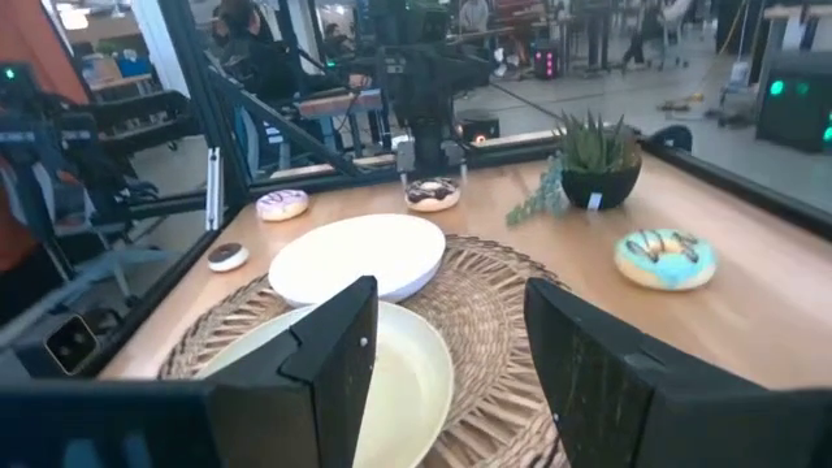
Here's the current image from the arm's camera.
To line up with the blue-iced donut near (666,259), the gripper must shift right.
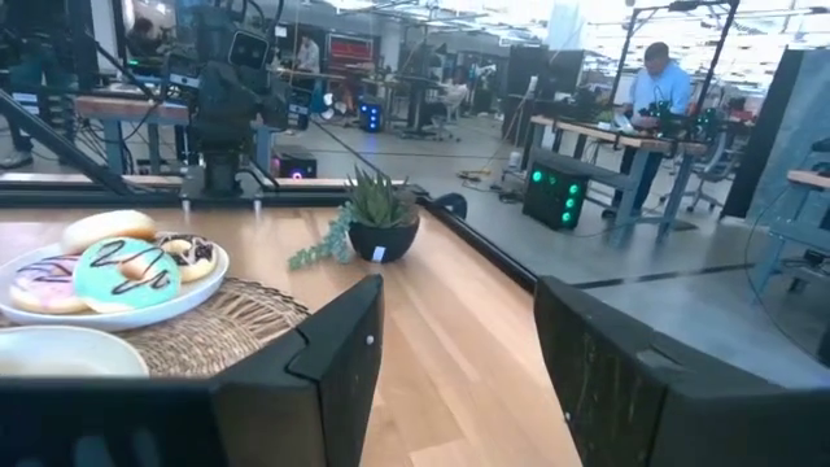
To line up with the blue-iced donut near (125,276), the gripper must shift left.
